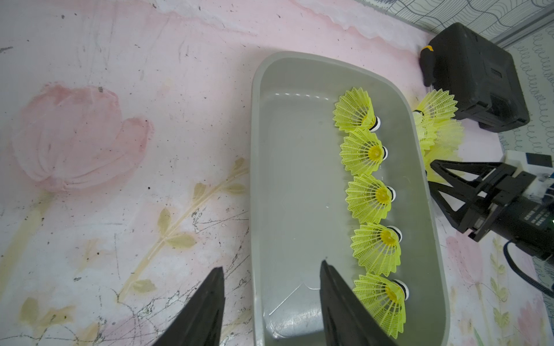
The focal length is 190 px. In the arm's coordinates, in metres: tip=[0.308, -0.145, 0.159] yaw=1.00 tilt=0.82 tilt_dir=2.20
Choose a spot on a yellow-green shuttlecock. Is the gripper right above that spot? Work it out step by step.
Yellow-green shuttlecock: pixel (376, 240)
Going straight down, the gripper lands at: (228, 249)
Gap right in the picture ≈ 0.213 m
Gap up in the picture ≈ 0.005 m
Picture right, in the arm's axes = (cos(yaw), sin(yaw)) = (cos(1.00), sin(1.00)) = (0.540, 0.841)
Picture up, in the arm's axes = (-sin(yaw), cos(yaw)) = (-0.841, 0.540)
Move = gap right × picture right + gap up × picture up = 0.213 × (0.540, 0.841) + 0.005 × (-0.841, 0.540) = (0.111, 0.182) m
Target = tip + move = (0.308, -0.145) + (0.111, 0.182) = (0.419, 0.037) m
Distance to move = √(0.111² + 0.182²) = 0.213 m
Lined up (within 0.02 m)? 0.213 ≥ 0.02, so no
